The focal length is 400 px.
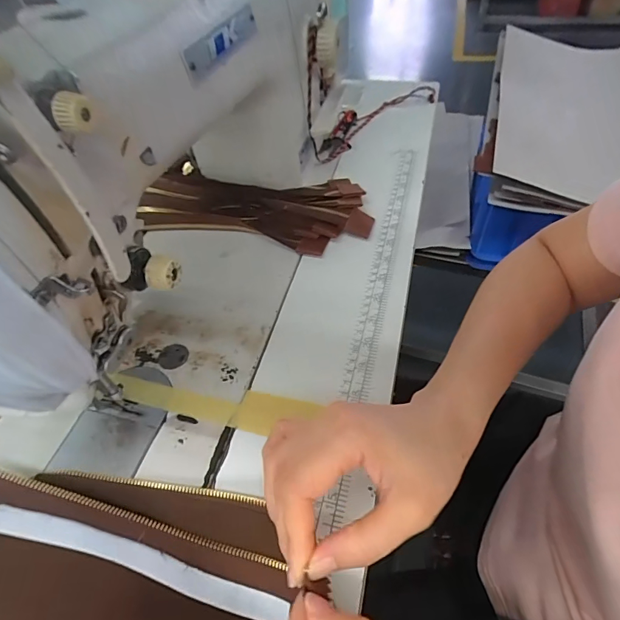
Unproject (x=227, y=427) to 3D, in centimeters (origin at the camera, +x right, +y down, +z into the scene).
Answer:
(-5.9, 8.5, 28.7)

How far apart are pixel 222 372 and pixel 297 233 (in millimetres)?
167

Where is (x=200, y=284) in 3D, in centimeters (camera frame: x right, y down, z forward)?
(-10.7, -2.5, 38.9)

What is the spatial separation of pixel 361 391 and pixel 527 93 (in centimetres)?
87.7

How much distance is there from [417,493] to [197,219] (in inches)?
13.50

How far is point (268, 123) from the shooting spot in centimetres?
39.6

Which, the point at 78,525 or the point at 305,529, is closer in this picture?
the point at 305,529

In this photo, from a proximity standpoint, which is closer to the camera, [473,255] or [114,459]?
[114,459]

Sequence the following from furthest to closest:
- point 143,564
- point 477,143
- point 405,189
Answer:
point 477,143 > point 405,189 > point 143,564

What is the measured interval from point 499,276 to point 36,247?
31.9cm

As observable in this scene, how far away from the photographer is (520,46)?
0.825 meters

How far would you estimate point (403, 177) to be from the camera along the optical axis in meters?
0.476

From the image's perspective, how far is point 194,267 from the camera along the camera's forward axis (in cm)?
39.7

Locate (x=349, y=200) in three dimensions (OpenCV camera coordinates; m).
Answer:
(0.041, -0.116, 0.420)

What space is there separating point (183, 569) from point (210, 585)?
0.056 feet

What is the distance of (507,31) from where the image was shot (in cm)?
81.9

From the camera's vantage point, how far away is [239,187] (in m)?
0.428

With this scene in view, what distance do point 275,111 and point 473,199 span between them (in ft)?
1.900

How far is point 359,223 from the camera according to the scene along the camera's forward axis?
41.0 cm

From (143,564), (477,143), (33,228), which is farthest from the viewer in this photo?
(477,143)

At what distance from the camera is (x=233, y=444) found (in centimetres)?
27.8

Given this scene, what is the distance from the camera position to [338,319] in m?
0.345

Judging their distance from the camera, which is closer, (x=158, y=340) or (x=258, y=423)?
(x=258, y=423)
